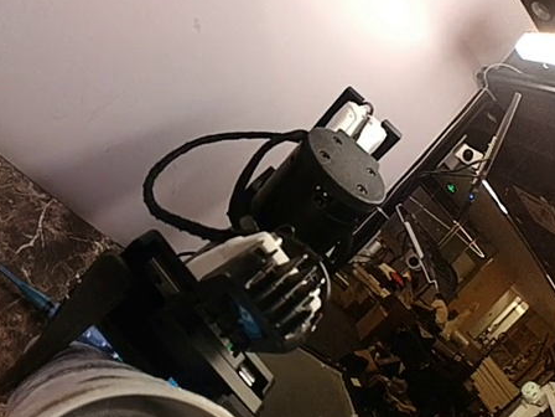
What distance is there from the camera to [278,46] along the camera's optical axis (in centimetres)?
72.6

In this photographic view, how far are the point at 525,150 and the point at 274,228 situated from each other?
448.7 centimetres

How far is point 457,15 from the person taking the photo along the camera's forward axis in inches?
29.49

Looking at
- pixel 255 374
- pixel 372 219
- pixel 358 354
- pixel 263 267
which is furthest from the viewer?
pixel 358 354

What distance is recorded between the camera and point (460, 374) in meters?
3.517

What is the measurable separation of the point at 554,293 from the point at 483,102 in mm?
4788

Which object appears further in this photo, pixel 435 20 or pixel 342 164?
pixel 435 20

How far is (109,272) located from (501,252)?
17.610 ft

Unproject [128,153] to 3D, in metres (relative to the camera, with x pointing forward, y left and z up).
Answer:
(0.747, 0.274, 0.102)

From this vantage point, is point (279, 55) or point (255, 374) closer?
point (255, 374)

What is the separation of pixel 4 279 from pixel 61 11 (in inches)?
19.04

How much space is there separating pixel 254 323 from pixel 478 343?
200.61 inches

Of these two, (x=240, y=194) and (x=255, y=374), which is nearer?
(x=255, y=374)

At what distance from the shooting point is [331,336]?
3.567 metres

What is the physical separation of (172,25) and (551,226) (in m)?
4.702

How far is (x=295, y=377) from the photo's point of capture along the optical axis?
0.827 metres

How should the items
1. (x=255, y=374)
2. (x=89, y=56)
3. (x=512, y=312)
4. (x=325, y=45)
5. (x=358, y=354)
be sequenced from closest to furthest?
(x=255, y=374) → (x=89, y=56) → (x=325, y=45) → (x=358, y=354) → (x=512, y=312)

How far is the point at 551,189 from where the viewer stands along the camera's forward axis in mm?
3751

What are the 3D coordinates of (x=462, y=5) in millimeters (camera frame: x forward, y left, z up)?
(743, -379, 410)

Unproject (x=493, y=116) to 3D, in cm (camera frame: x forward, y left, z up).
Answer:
(81.9, -46.4, 19.8)

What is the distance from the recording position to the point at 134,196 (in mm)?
777

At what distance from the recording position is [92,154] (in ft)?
2.413

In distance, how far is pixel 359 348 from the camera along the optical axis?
3.766m
